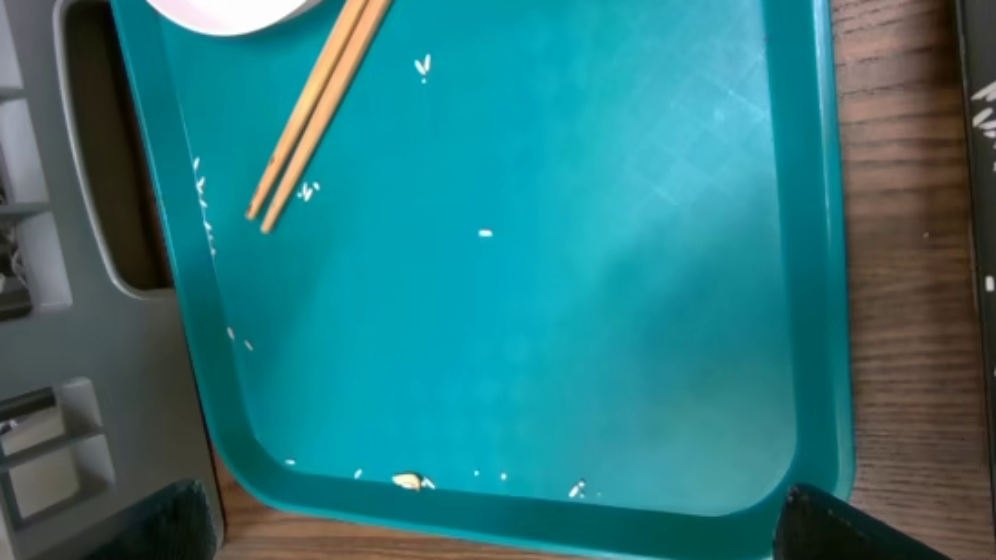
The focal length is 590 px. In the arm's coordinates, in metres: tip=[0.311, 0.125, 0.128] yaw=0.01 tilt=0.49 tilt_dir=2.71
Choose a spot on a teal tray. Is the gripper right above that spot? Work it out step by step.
Teal tray: pixel (602, 346)
Where the gripper would land: (653, 320)
Gap right in the picture ~ -0.018 m
Gap up in the picture ~ -0.012 m
Picture right, in the arm's axes = (cos(yaw), sin(yaw)) = (cos(0.01), sin(0.01)) = (1.000, 0.010)
Picture up, in the arm's axes = (-sin(yaw), cos(yaw)) = (-0.010, 1.000)
Move = gap right * picture right + gap up * picture up = -0.018 * (1.000, 0.010) + (-0.012) * (-0.010, 1.000) = (-0.018, -0.012) m
Target = tip + move = (0.311, 0.125) + (-0.018, -0.012) = (0.293, 0.113) m
Distance to move = sqrt((-0.018)**2 + (-0.012)**2) = 0.022 m
Lined up (within 0.02 m)? 0.022 >= 0.02, so no
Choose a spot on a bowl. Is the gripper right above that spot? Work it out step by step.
Bowl: pixel (219, 2)
Where the gripper would land: (653, 320)
Gap right in the picture ~ -0.195 m
Gap up in the picture ~ 0.125 m
Picture right, in the arm's axes = (cos(yaw), sin(yaw)) = (cos(0.01), sin(0.01)) = (1.000, 0.010)
Picture up, in the arm's axes = (-sin(yaw), cos(yaw)) = (-0.010, 1.000)
Move = gap right * picture right + gap up * picture up = -0.195 * (1.000, 0.010) + 0.125 * (-0.010, 1.000) = (-0.196, 0.123) m
Target = tip + move = (0.311, 0.125) + (-0.196, 0.123) = (0.115, 0.248) m
Distance to move = sqrt((-0.196)**2 + 0.123**2) = 0.231 m
Lined up (within 0.02 m)? 0.231 >= 0.02, so no
